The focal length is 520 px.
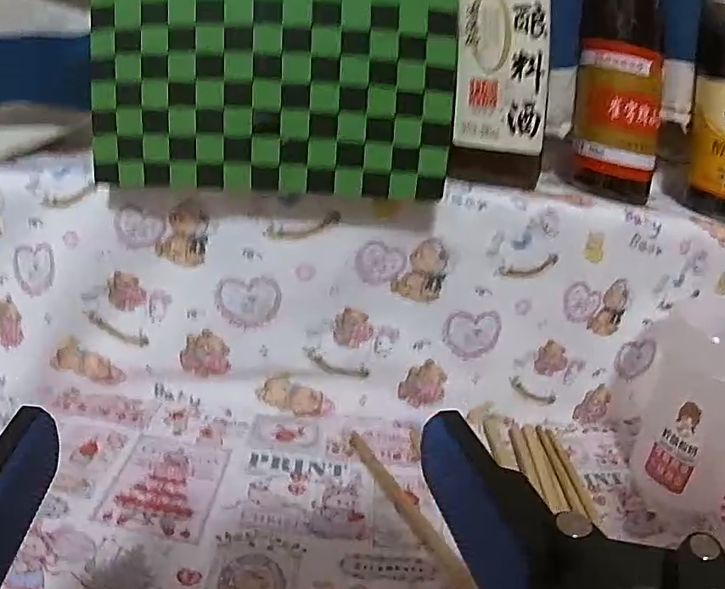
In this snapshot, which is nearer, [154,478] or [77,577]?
[77,577]

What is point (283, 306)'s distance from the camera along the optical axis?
0.285 m

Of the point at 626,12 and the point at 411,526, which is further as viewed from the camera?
the point at 626,12

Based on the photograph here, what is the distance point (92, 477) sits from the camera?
0.757 ft

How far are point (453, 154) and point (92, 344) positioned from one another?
245 millimetres

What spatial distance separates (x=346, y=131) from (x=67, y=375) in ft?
0.737

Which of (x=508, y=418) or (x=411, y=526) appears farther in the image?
(x=508, y=418)

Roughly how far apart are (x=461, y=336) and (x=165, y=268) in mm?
175

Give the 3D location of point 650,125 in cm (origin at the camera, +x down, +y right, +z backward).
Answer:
(-10.5, 19.7, -29.5)

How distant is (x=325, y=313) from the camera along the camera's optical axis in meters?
0.290

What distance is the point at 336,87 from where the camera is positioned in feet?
0.732

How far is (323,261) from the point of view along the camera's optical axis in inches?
10.91

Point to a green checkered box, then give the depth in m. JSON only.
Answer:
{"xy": [272, 63], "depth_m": 0.215}

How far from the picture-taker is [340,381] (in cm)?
31.0

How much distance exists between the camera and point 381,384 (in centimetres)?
31.4

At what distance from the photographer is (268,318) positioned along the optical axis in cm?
28.7

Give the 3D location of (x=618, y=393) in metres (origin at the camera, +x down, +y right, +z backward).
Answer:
(0.070, 0.186, -0.337)

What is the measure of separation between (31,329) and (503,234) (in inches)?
11.14
